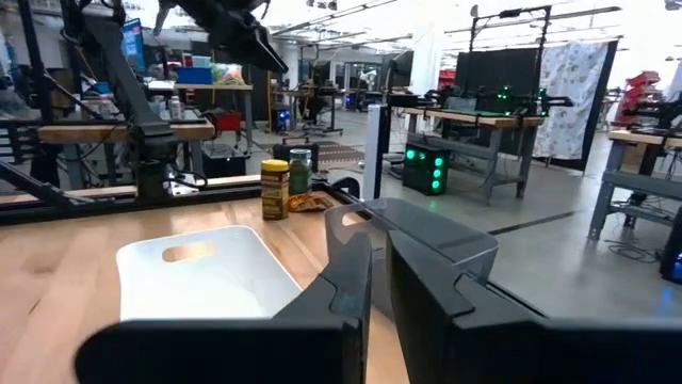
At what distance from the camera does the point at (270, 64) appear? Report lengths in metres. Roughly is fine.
0.53 metres or so.
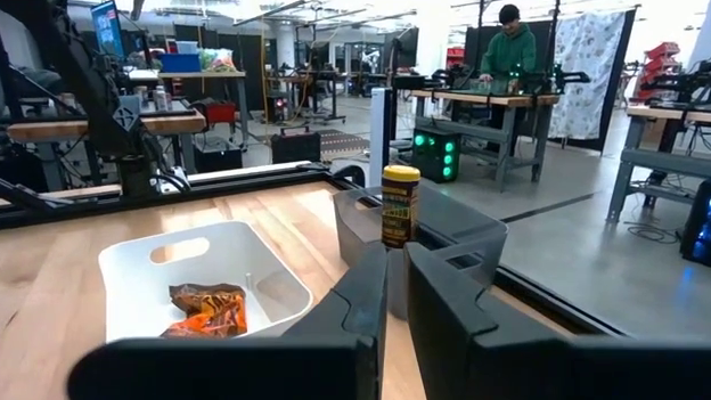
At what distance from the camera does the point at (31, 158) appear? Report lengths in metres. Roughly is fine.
1.88 metres or so.
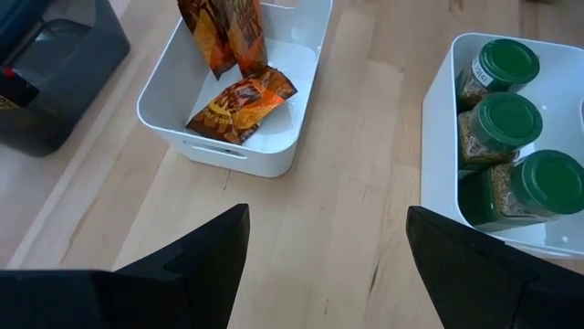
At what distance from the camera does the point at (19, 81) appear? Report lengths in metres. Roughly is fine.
0.26 metres or so.
